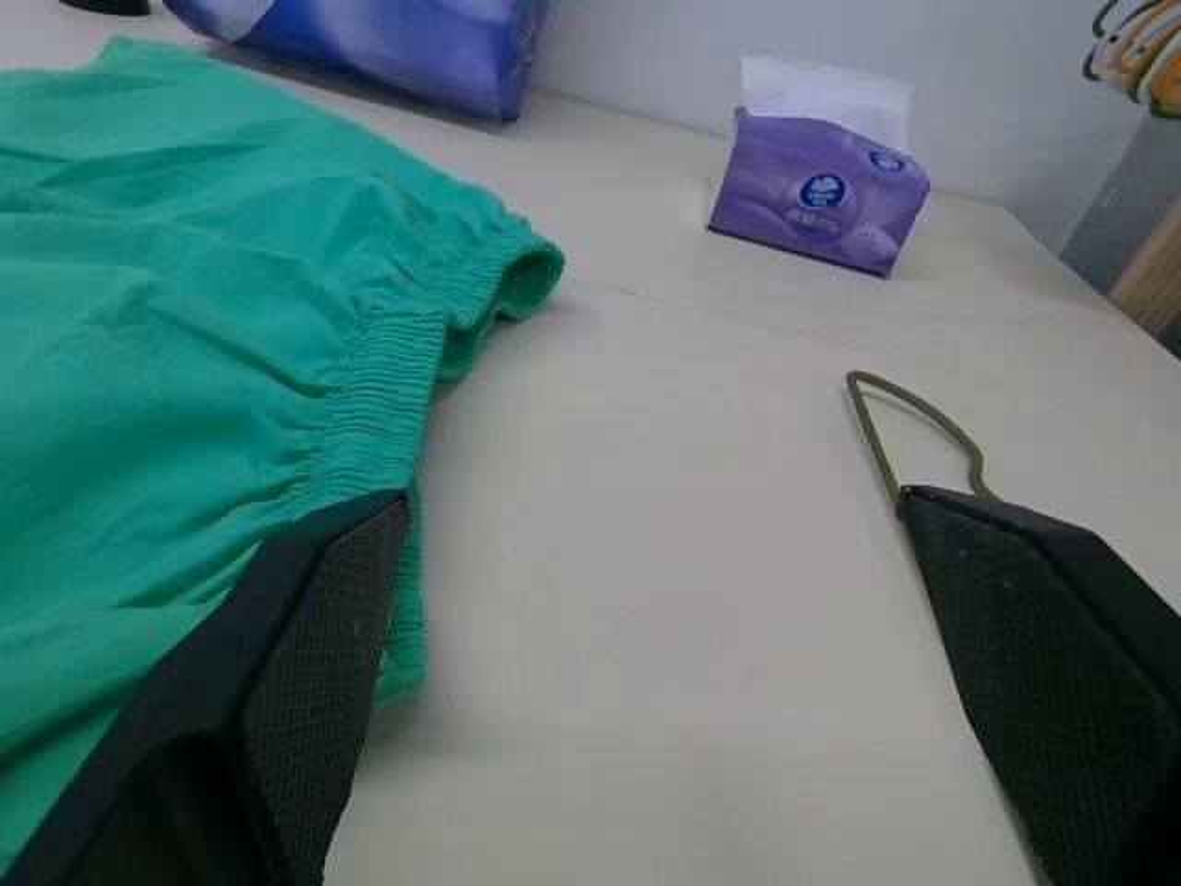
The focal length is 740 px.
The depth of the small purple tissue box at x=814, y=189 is 46.1cm.
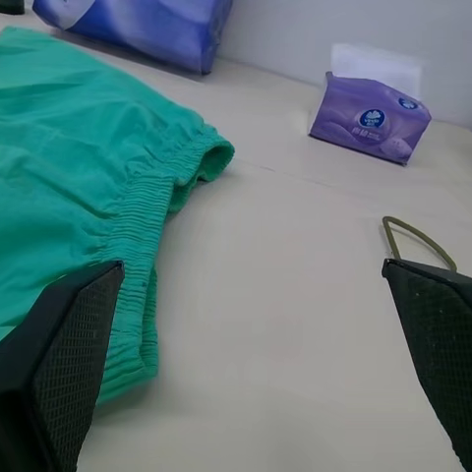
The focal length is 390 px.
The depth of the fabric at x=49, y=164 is 21.8cm.
